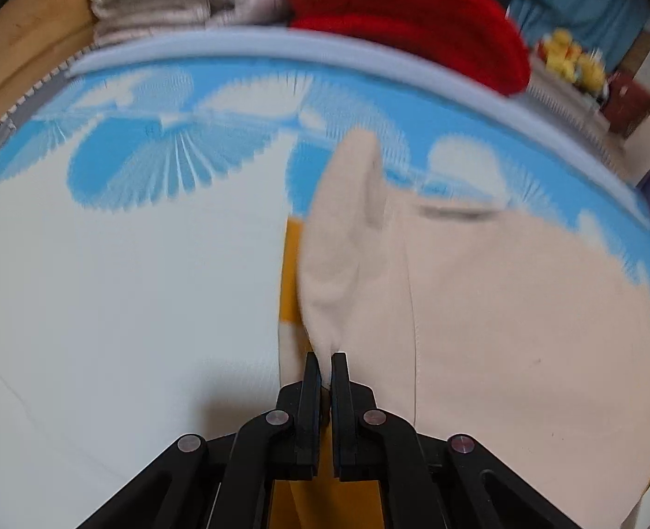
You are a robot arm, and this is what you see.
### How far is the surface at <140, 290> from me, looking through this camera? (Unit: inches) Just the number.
7.0

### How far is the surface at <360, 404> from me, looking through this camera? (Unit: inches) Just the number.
3.4

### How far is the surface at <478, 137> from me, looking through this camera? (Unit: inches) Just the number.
14.8

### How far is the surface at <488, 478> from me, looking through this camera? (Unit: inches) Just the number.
1.9

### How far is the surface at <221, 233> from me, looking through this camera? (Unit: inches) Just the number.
8.3

